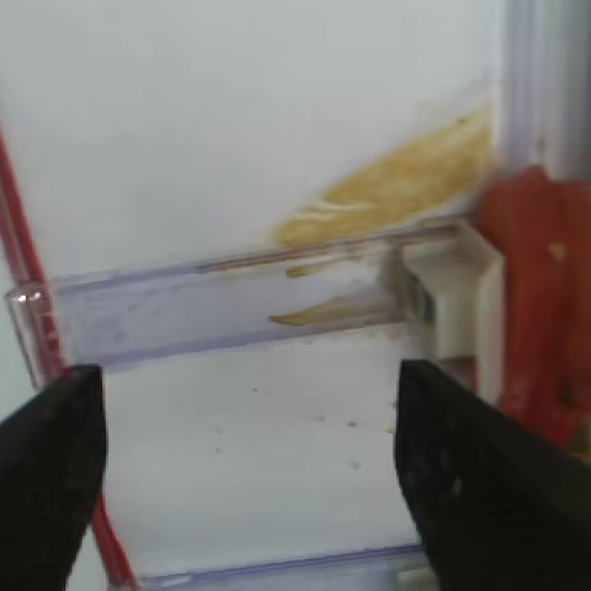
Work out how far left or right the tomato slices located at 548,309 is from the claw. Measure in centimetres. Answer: Just about 7.6 centimetres to the right.
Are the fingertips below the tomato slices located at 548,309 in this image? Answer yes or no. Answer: Yes.
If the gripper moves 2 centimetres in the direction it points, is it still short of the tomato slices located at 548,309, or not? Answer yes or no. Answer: Yes
